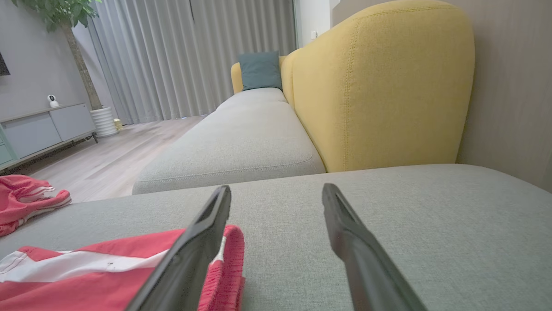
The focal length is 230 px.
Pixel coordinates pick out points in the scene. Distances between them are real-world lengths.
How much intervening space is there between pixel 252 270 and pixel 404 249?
16.0cm

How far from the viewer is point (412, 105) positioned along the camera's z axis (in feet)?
1.64

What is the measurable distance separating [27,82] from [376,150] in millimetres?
3455

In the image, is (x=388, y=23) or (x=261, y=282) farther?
(x=388, y=23)

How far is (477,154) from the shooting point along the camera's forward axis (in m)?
0.52

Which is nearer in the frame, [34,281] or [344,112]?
[34,281]

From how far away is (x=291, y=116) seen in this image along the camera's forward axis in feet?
3.67

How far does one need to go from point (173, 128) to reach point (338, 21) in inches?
92.47

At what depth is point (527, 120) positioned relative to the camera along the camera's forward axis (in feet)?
1.34

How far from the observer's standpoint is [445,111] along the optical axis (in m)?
0.51

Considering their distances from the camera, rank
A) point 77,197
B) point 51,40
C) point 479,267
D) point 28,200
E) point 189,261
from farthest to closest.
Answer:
point 51,40 > point 77,197 > point 28,200 > point 479,267 > point 189,261

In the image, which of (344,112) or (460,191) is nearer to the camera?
(460,191)

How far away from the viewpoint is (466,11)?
525 millimetres

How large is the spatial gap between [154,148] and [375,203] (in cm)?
232.6

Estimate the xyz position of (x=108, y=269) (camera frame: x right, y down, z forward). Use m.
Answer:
(-0.165, 0.111, 0.209)

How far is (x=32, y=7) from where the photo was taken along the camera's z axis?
2.38 meters

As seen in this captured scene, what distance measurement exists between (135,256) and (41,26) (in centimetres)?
377.8

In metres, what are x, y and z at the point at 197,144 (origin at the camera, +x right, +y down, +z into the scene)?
(-0.260, -0.034, 0.753)

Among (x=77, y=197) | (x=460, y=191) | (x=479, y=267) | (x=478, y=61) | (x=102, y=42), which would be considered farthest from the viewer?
(x=102, y=42)

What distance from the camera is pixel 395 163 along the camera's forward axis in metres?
0.55

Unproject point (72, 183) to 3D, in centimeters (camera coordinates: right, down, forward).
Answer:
(-148.7, 20.0, 159.4)

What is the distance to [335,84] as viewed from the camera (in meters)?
0.54

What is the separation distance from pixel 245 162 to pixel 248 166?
1.5 cm
